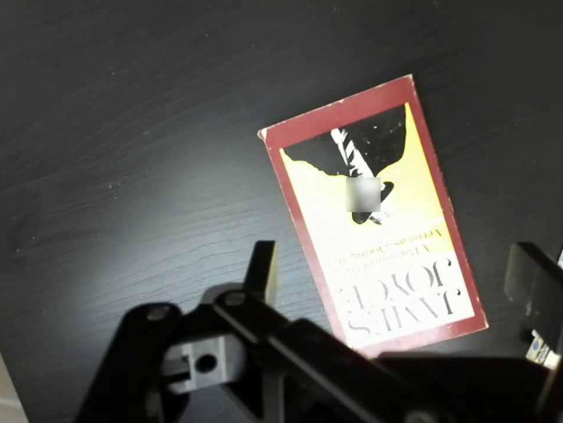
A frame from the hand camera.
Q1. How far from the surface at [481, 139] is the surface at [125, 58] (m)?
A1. 0.258

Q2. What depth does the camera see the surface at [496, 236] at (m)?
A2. 0.291

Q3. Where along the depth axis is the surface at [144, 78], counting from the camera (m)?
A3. 0.321

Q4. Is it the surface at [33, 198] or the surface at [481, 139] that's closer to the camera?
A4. surface at [481, 139]

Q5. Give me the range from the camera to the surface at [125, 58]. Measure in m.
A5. 0.321

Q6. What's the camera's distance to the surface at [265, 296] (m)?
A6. 0.125

